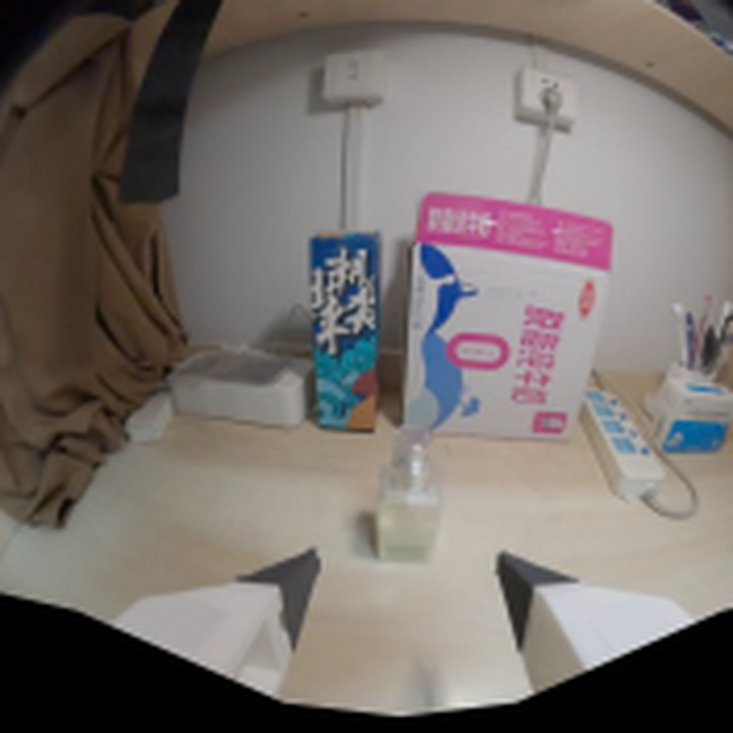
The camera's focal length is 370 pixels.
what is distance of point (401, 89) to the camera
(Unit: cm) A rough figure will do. 43
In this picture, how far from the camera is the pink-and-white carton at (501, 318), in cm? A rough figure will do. 37
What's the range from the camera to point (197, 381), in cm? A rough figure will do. 45
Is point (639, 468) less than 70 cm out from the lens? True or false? true
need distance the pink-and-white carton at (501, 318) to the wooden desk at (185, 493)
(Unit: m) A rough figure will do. 0.39
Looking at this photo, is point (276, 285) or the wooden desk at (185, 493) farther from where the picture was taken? point (276, 285)
